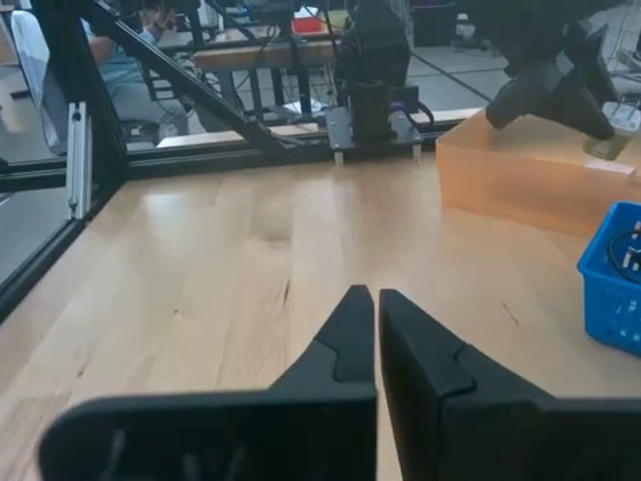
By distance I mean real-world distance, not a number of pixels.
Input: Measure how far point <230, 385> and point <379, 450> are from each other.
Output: The Euclidean distance from point <230, 385> to point <379, 450> measures 0.103 m.
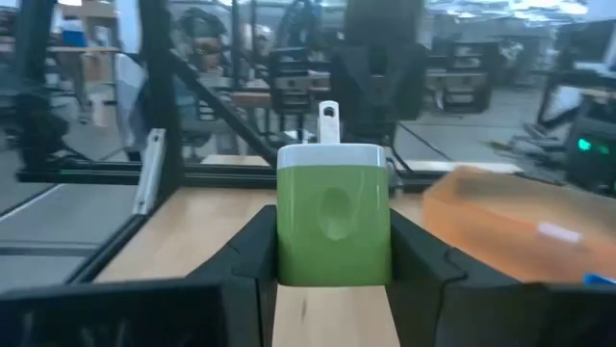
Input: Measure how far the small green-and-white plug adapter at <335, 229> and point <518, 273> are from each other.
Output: The Euclidean distance from the small green-and-white plug adapter at <335, 229> to point <518, 273> measures 0.387 m.
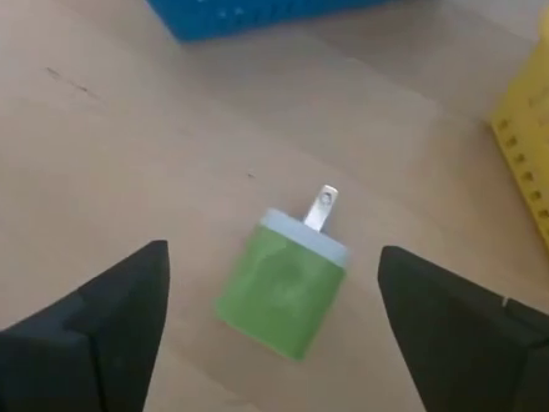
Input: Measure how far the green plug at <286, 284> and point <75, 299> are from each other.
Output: The Euclidean distance from the green plug at <286, 284> to point <75, 299> measures 0.067 m.
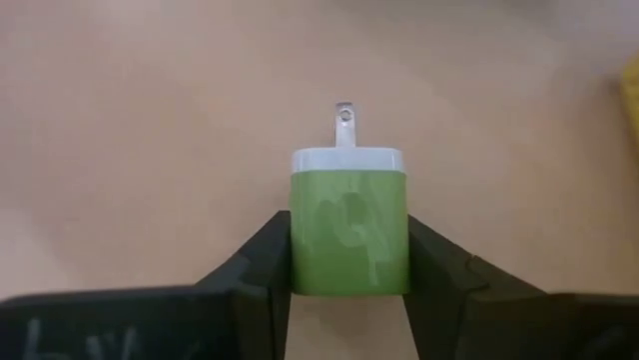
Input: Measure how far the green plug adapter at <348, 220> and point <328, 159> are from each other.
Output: The Euclidean distance from the green plug adapter at <348, 220> to point <328, 159> measures 0.017 m.
